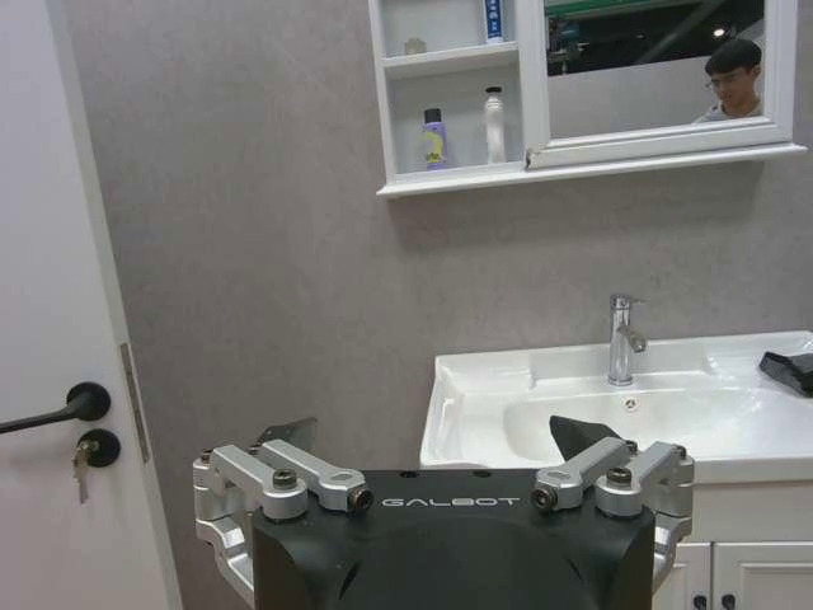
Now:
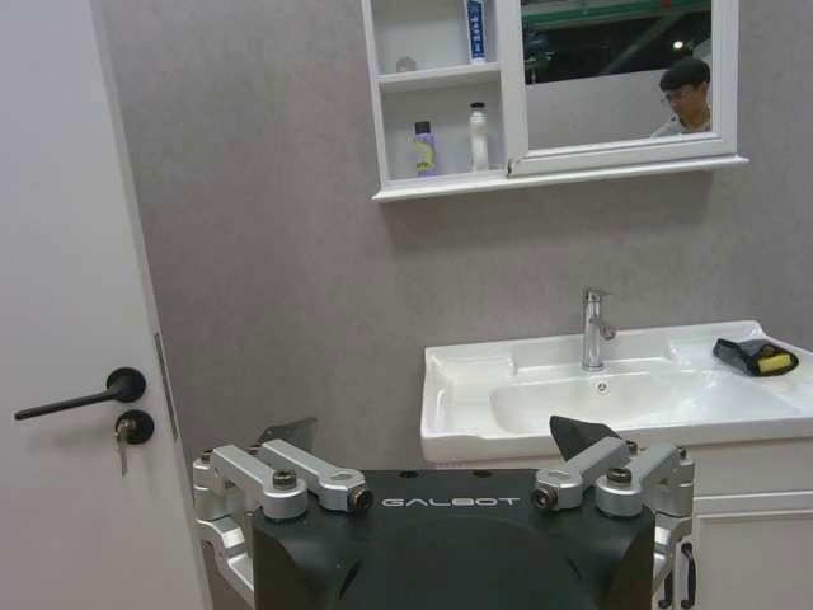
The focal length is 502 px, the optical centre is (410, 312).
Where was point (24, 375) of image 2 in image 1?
out of view
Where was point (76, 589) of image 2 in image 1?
out of view
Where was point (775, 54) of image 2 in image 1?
out of view
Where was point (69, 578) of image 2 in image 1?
out of view
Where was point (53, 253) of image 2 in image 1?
out of view
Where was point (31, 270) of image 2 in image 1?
out of view
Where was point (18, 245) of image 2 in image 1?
out of view
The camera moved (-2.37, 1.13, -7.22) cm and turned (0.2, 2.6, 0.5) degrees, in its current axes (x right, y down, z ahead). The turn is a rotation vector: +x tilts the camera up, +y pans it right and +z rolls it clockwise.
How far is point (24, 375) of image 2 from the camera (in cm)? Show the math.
Match in image 1: out of view, so can't triangulate
Depth by eye ≈ 11.6 cm
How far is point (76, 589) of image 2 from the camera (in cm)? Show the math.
Match in image 1: out of view, so can't triangulate
Depth by eye ≈ 12.3 cm
